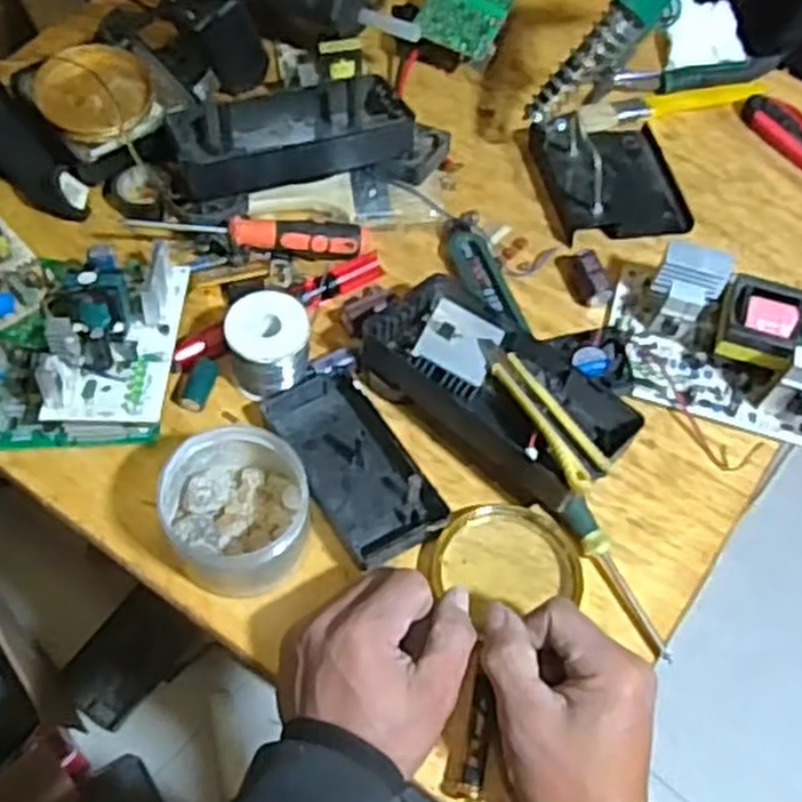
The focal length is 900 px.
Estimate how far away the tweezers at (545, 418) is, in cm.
53.8
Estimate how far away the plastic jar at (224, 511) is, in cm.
52.3
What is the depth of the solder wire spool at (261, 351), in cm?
57.7
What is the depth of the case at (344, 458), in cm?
56.0
